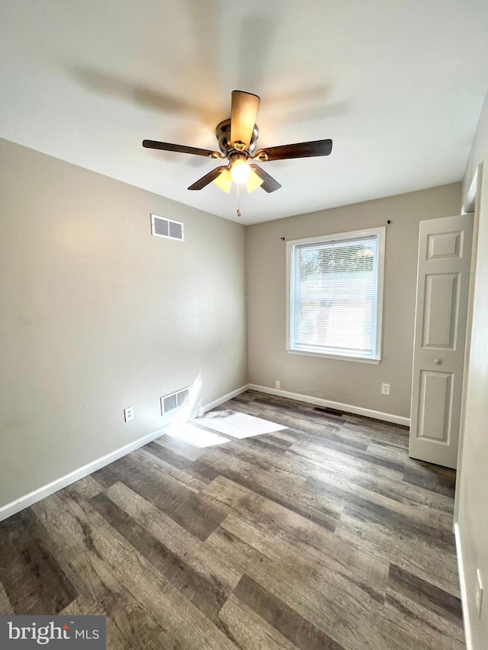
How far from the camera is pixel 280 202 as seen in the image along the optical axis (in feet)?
9.06

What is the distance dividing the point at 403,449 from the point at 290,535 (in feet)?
4.86

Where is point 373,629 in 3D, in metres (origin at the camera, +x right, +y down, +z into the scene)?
(0.57, 1.34, 1.09)

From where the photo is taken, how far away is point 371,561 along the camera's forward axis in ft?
4.48

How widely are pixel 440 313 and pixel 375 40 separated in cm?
183

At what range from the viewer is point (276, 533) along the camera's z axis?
1536 mm

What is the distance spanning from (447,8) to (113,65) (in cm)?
137

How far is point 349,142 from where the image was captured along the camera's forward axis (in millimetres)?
1707

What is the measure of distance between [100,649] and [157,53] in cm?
256

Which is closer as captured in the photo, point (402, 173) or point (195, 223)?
point (402, 173)

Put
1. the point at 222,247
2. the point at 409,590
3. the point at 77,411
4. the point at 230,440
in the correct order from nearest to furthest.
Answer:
the point at 409,590 < the point at 77,411 < the point at 230,440 < the point at 222,247

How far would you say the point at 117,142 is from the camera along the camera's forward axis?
168 centimetres

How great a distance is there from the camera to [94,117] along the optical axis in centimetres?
144

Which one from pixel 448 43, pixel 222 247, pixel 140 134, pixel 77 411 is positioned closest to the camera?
pixel 448 43

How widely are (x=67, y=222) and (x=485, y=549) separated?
295 centimetres

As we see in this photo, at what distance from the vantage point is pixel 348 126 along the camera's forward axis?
61.0 inches

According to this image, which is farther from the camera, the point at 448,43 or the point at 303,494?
the point at 303,494

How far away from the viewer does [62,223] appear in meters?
1.89

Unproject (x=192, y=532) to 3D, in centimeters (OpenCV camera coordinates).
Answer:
(-32, 131, 156)

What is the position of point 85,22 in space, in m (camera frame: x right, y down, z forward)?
(-0.61, -1.17, 0.96)

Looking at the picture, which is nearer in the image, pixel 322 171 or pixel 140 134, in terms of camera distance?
pixel 140 134

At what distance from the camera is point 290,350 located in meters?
3.46

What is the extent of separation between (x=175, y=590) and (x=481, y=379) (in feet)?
5.85
